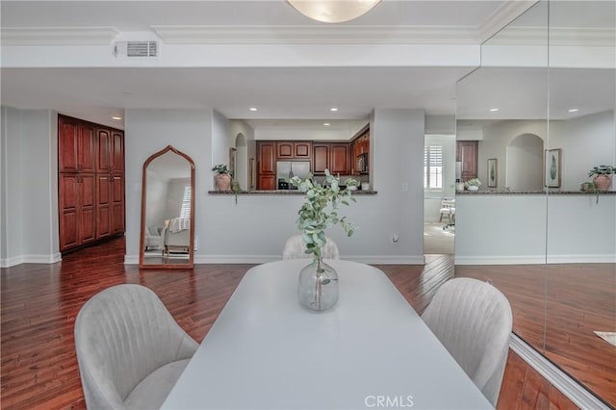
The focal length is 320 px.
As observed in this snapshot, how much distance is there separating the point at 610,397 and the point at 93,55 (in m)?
4.43

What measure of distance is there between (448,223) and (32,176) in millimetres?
8255

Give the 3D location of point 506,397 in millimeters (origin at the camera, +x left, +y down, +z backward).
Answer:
(-1082, 1050, -1765)

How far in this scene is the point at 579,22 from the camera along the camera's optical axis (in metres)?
2.33

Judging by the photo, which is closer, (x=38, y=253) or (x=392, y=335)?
(x=392, y=335)

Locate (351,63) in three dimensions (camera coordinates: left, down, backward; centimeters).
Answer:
(-39, -126, -289)

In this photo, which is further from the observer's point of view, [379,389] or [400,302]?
[400,302]

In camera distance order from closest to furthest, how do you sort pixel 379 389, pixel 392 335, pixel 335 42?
pixel 379 389, pixel 392 335, pixel 335 42

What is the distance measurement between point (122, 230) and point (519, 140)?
22.8 ft

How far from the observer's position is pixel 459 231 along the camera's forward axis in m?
3.72

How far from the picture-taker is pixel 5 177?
15.0 feet

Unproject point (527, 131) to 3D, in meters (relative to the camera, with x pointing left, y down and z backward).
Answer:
(-1.80, -0.60, -2.65)

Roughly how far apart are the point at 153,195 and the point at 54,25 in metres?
2.36

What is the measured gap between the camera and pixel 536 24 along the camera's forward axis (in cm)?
246

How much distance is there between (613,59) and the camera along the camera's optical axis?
227cm

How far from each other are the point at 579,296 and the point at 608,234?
0.53m

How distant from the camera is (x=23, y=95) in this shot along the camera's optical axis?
12.8 ft

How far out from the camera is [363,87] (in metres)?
3.51

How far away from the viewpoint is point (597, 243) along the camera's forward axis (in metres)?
2.40

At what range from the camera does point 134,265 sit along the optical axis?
15.3ft

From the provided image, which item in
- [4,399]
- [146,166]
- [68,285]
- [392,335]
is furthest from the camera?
[146,166]

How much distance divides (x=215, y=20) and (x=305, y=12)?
147cm
